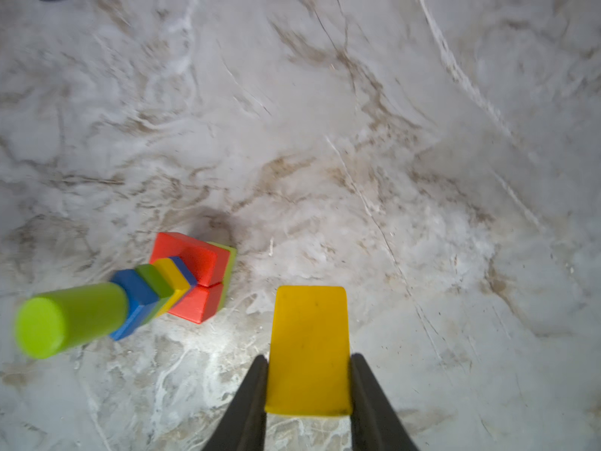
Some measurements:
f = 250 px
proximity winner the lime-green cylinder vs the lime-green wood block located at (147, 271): lime-green cylinder
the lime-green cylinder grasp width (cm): 3
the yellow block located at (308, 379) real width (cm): 3
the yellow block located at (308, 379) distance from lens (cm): 9
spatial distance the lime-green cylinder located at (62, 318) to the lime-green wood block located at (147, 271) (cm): 6
